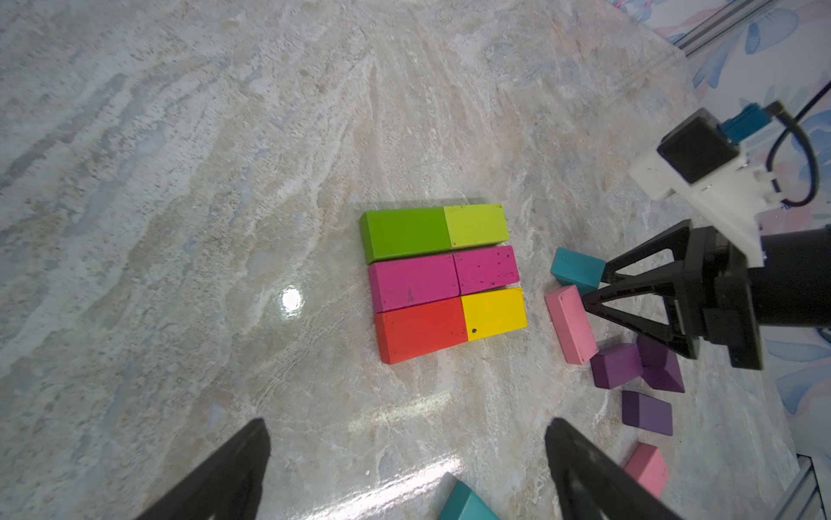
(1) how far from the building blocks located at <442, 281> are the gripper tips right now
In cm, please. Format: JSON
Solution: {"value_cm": 11.4}
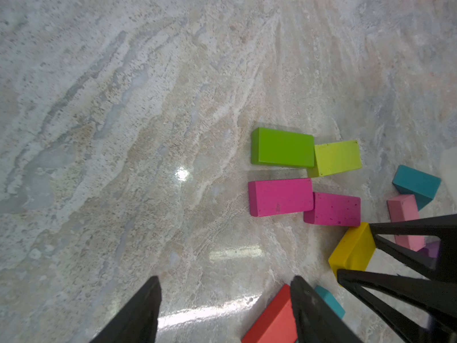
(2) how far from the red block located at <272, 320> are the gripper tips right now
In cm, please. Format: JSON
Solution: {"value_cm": 9.8}
